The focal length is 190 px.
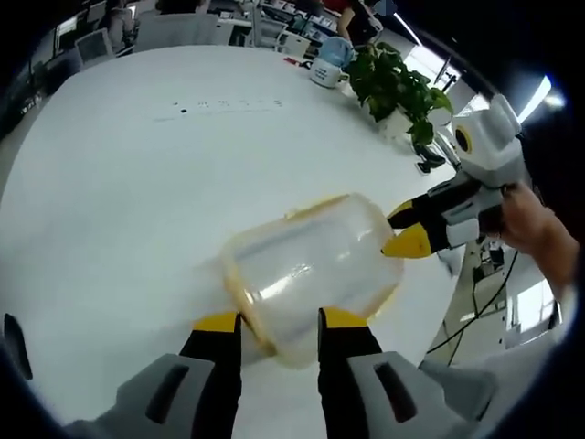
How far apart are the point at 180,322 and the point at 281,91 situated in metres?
0.525

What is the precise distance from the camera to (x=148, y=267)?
0.152 m

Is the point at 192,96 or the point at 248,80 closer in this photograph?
the point at 192,96

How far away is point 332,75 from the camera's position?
0.536 m

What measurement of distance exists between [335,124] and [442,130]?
510.9 centimetres

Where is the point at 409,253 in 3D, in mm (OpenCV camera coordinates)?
(107, 29, 146)

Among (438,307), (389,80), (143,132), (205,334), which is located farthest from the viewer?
(389,80)

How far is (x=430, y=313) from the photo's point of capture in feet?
0.884

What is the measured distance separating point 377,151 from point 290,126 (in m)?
0.261

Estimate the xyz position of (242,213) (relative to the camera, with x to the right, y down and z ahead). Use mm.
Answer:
(-53, -9, 222)

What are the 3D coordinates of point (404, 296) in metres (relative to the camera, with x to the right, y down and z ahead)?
(0.192, 0.124, 0.261)

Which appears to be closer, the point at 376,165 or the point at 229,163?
the point at 229,163

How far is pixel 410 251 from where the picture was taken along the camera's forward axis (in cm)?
14.5

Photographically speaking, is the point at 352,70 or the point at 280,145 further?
the point at 352,70

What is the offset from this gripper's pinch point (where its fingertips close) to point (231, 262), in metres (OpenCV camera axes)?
(-0.054, -0.010, 0.059)

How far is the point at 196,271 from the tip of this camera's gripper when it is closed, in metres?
0.100

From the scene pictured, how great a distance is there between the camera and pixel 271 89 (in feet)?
1.354

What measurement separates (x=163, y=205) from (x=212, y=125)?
0.537 ft

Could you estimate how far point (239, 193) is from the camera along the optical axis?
23.3 cm

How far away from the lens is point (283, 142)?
12.38 inches

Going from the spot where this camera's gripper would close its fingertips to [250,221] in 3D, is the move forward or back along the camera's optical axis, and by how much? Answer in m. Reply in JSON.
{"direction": "forward", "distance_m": 0.097}

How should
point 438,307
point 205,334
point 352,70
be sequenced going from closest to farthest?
point 205,334
point 438,307
point 352,70

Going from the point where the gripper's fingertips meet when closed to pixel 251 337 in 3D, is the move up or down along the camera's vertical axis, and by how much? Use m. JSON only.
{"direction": "down", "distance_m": 0.062}

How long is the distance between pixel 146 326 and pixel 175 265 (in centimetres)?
7.1

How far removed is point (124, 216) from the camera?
0.526ft

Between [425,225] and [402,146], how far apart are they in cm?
60.2

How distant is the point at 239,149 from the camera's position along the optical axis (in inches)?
10.51
